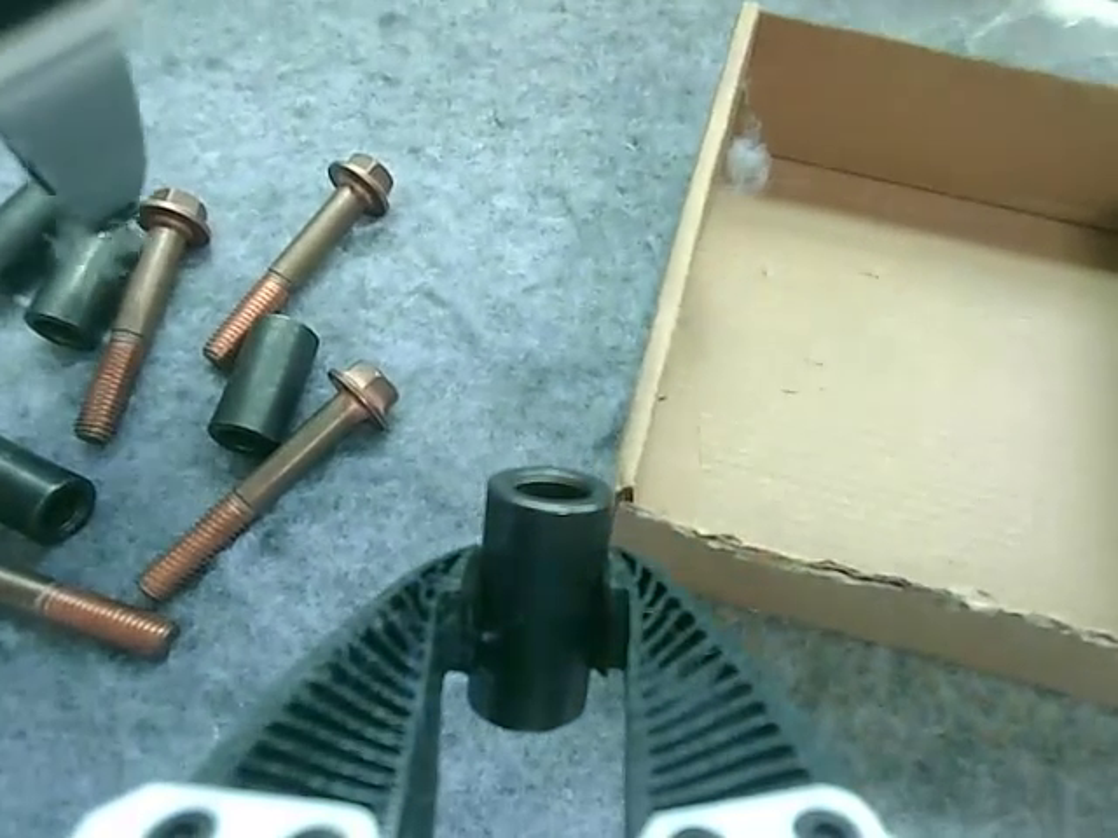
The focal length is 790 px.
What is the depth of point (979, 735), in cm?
18.1
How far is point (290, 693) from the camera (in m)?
0.088
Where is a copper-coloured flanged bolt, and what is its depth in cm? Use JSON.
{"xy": [367, 397], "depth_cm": 19.8}
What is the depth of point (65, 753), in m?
0.171
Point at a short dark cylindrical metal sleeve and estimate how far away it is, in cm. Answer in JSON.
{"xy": [254, 414], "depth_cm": 19.4}
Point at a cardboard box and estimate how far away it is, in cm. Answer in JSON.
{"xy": [870, 446], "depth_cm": 21.2}
